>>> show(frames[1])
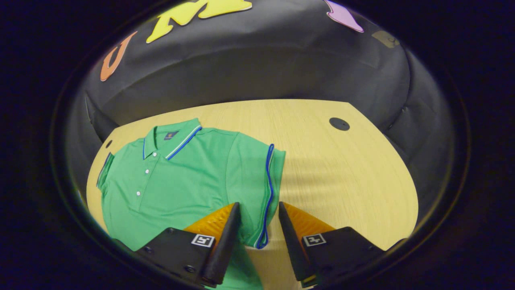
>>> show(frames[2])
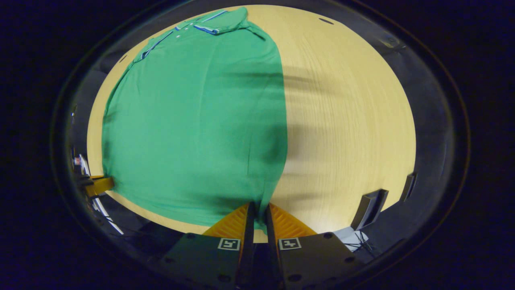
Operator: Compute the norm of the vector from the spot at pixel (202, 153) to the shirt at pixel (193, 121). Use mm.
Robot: Straight line: 42 millimetres.
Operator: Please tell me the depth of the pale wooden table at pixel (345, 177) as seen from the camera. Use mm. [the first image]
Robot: Roughly 159 millimetres from the viewpoint.
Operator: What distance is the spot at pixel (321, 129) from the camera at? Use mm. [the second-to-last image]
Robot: It's 250 millimetres away.
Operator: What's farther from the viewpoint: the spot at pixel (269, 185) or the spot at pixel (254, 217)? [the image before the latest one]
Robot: the spot at pixel (269, 185)
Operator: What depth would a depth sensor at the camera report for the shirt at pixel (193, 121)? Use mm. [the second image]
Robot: Estimated at 126 millimetres.
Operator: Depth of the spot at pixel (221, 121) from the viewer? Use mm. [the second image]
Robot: Maybe 127 millimetres.
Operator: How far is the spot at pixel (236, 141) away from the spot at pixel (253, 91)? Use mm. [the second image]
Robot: I get 64 millimetres.
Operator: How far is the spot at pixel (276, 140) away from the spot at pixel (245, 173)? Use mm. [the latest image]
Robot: It comes to 47 millimetres.
